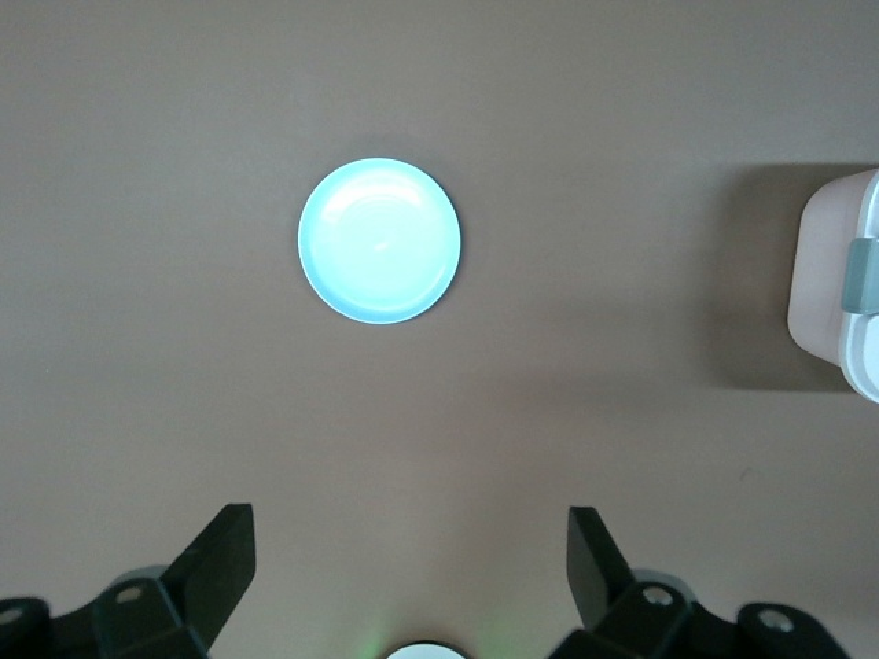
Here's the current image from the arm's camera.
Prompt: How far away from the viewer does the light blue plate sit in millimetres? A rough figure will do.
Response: 612

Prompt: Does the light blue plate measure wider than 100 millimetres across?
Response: yes

